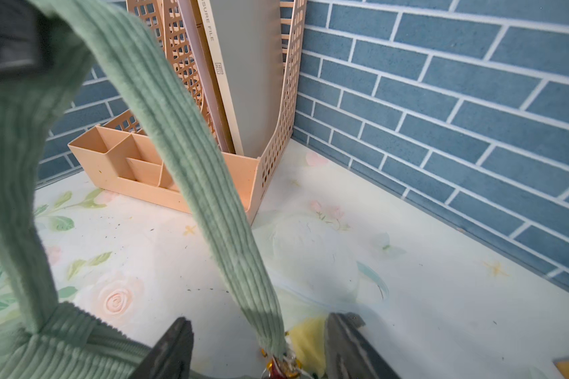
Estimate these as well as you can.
Prompt: how far from the peach file rack at x=116, y=154 are the gripper tips right now
A. 39.0 cm B. 14.2 cm C. 19.9 cm D. 27.8 cm
Response: A

